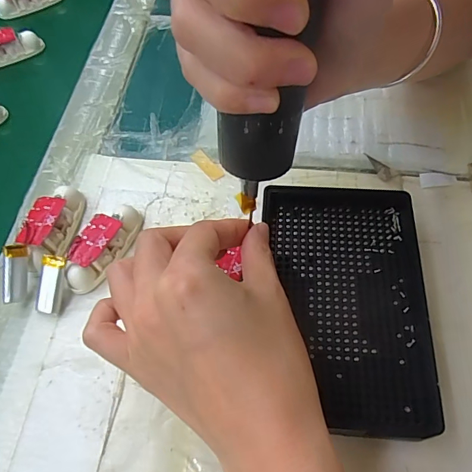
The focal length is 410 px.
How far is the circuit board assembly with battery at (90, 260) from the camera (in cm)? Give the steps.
Endpoints: (36, 305), (143, 217)
Real size ≈ 8.6 cm
Apparent size = sqrt((143 - 36)^2 + (305 - 217)^2) = 139 px
Depth = focal length * real size / apparent size = 410 * 8.6 / 139 = 25.4 cm
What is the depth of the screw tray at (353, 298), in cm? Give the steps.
Endpoints: (336, 187), (374, 438)
Real size ≈ 14.5 cm
Apparent size = sqrt((374 - 336)^2 + (438 - 187)^2) = 254 px
Depth = focal length * real size / apparent size = 410 * 14.5 / 254 = 23.4 cm
